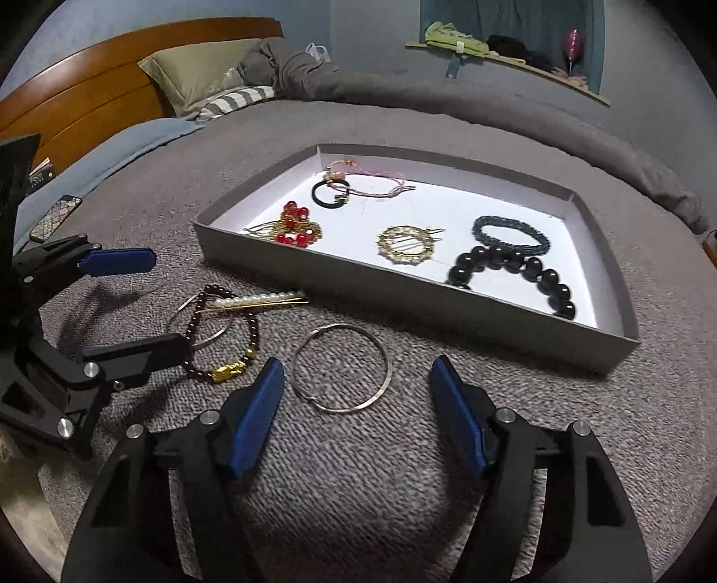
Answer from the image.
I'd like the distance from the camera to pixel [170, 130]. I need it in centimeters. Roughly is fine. 56
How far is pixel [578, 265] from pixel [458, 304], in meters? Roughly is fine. 0.15
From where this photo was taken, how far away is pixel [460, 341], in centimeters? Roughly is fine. 13
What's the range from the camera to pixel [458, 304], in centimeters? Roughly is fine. 12
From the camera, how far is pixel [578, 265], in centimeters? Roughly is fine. 17
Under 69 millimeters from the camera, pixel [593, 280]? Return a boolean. false
